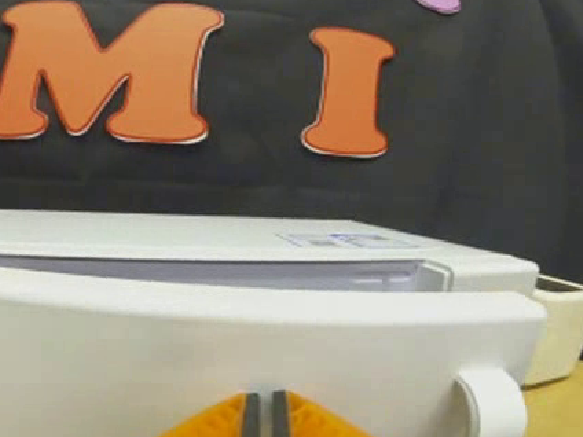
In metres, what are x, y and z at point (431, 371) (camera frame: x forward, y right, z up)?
(0.155, 0.055, -0.067)

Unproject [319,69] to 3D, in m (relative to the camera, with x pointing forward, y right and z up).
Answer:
(0.778, 0.056, 0.316)

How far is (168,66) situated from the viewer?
68.3 cm

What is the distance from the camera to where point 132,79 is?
2.180 feet

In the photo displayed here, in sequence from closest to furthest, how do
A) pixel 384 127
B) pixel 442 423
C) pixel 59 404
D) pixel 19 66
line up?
pixel 59 404 → pixel 442 423 → pixel 19 66 → pixel 384 127

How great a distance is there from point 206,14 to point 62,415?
2.490 ft

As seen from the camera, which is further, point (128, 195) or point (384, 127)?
point (384, 127)

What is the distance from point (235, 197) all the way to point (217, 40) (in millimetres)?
320

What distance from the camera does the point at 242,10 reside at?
0.729m

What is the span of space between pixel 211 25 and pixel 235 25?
0.152 feet

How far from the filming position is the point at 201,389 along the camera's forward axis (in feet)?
0.464

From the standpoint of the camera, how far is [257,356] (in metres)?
0.143

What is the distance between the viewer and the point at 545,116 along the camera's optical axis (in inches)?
38.00

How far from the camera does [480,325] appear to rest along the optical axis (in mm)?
157

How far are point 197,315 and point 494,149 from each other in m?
0.935

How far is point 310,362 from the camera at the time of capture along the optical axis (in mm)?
146

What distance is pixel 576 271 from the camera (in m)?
0.779

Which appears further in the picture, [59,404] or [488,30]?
[488,30]

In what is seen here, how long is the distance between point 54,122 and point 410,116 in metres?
0.661

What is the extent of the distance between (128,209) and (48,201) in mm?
138

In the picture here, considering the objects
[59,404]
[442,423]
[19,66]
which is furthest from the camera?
[19,66]

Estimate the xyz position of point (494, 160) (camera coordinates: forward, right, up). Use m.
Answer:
(0.905, 0.455, 0.149)

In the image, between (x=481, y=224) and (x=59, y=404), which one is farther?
(x=481, y=224)
